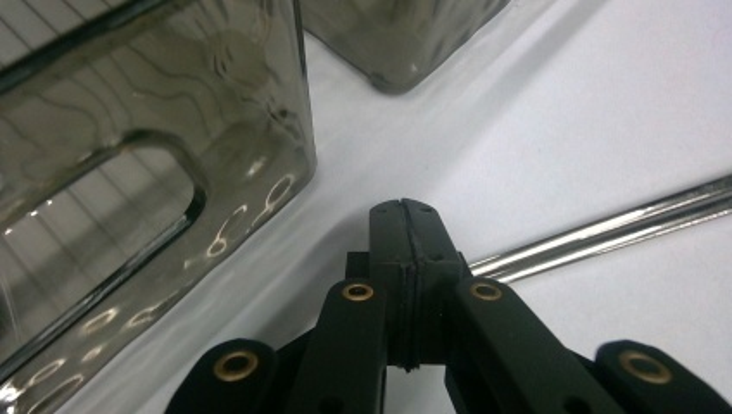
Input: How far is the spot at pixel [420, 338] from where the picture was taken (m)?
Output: The spot at pixel [420, 338] sits about 0.072m away.
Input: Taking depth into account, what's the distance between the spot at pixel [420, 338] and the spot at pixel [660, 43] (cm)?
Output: About 16.4cm, straight-line.
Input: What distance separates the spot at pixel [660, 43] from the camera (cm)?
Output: About 15.2cm.
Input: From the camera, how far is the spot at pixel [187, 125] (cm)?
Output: 6.2cm from the camera.
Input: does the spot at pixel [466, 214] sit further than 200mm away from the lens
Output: no
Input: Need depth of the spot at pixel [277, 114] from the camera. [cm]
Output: Maybe 8.1cm.
